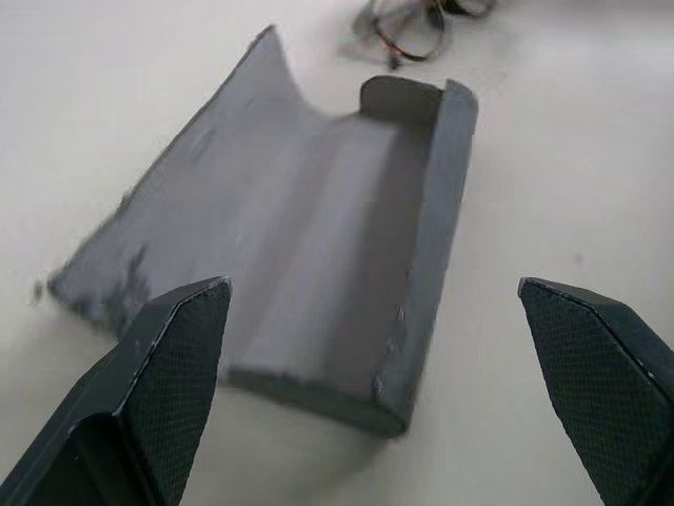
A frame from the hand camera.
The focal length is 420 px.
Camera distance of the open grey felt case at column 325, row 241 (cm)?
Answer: 17.5 centimetres.
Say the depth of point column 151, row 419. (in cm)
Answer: 6.2 centimetres.
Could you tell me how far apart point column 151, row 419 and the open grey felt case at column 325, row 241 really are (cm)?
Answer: 12.0 centimetres.
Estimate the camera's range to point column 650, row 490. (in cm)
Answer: 6.1 centimetres.
